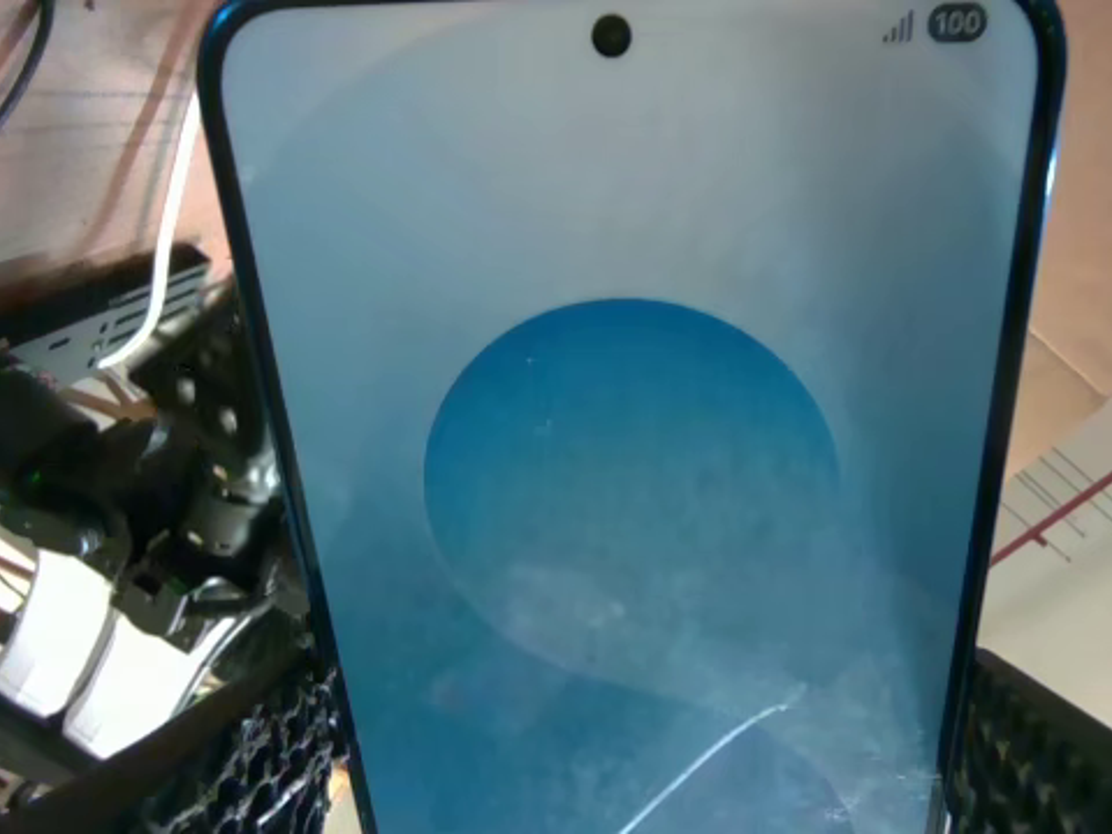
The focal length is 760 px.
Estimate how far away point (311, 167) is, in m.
0.070
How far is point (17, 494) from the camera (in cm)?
41.1
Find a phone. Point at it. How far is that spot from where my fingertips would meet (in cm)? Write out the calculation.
Where the fingertips would meet: at (636, 684), depth ≈ 9.5 cm
Phone: at (635, 230), depth ≈ 7.1 cm
Ahead = object depth - fingertip depth = 7.1 - 9.5 = -2.4 cm
Right of the fingertips ≈ 0.0 cm
Down from the fingertips ≈ -5.1 cm
Total distance = sqrt(ahead^2 + right^2 + down^2) = sqrt((-2.4)^2 + 0.0^2 + (-5.1)^2) = 5.6 cm
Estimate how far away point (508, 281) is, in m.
0.073
